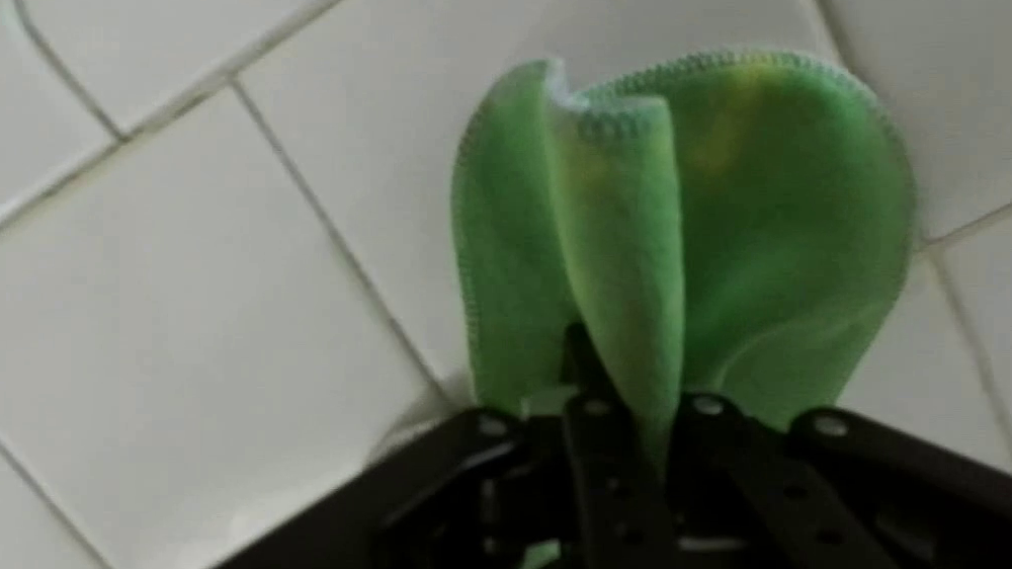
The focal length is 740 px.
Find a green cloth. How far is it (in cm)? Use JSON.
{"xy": [684, 197], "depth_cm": 14.5}
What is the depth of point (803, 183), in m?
0.145
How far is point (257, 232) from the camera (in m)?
0.171
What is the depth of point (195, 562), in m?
0.206
